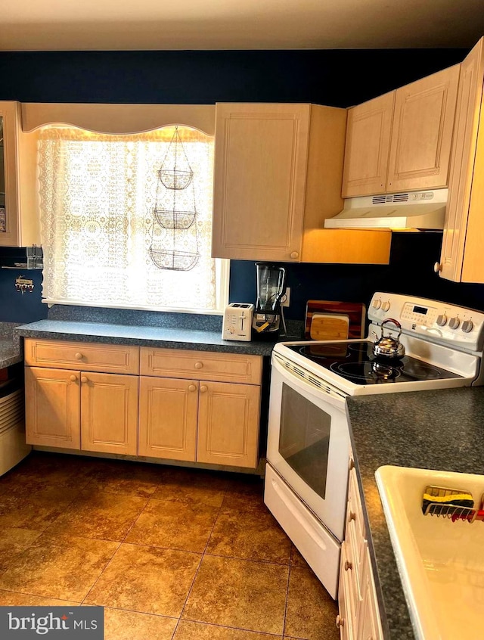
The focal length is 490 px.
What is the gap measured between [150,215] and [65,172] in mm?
621

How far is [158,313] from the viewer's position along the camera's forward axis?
10.6ft

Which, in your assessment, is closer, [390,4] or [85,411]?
[390,4]

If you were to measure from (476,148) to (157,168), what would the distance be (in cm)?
196

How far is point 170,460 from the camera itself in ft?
10.1

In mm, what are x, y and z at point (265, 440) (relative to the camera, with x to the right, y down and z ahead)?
(141, 735, 3006)

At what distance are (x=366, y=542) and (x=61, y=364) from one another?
7.36ft

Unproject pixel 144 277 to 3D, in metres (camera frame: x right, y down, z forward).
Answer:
(-0.63, -0.28, 3.22)

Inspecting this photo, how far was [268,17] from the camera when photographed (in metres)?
2.51

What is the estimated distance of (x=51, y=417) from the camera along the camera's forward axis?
3.02 m

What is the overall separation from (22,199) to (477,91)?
2.58m

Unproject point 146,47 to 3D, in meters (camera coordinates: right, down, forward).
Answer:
(-0.58, -1.65, 2.98)

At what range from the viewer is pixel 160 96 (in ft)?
10.0

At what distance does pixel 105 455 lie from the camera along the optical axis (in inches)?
123

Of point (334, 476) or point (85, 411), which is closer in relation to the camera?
point (334, 476)

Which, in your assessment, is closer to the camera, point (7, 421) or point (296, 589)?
point (296, 589)

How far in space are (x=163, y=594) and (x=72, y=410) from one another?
1321mm

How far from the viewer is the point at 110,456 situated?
123 inches

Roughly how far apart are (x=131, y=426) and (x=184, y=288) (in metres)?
0.92

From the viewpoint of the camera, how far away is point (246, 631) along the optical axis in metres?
1.88

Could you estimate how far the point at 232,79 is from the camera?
9.80ft

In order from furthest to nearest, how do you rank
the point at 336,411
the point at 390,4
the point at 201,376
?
the point at 201,376, the point at 390,4, the point at 336,411

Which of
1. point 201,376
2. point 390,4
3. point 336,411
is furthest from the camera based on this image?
point 201,376
